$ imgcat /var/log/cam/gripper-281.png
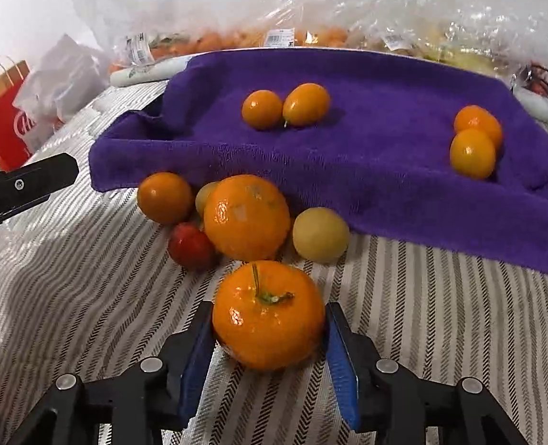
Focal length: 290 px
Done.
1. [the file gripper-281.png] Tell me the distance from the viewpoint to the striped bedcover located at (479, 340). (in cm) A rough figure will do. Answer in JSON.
{"result_cm": 10}
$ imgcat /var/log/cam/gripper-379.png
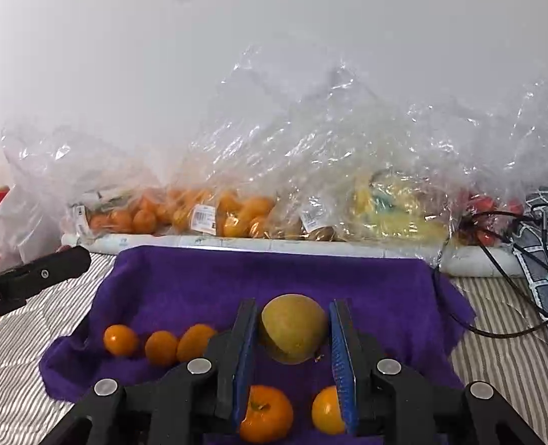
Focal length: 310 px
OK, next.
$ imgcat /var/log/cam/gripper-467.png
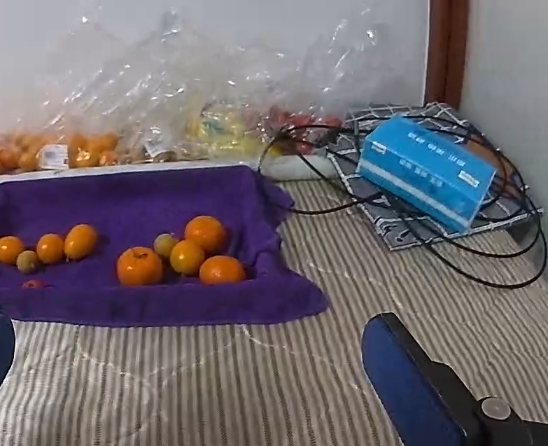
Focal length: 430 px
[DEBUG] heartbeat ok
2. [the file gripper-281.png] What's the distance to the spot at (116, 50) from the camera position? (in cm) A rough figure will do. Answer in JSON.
{"result_cm": 37}
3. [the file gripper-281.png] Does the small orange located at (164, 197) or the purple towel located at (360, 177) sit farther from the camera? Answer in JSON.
{"result": "small orange"}
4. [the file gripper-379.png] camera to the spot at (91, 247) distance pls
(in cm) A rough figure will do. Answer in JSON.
{"result_cm": 43}
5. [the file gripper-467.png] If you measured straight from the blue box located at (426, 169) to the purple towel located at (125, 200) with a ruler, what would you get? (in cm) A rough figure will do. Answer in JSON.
{"result_cm": 36}
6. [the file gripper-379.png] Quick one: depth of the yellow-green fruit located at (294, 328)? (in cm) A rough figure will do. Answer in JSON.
{"result_cm": 10}
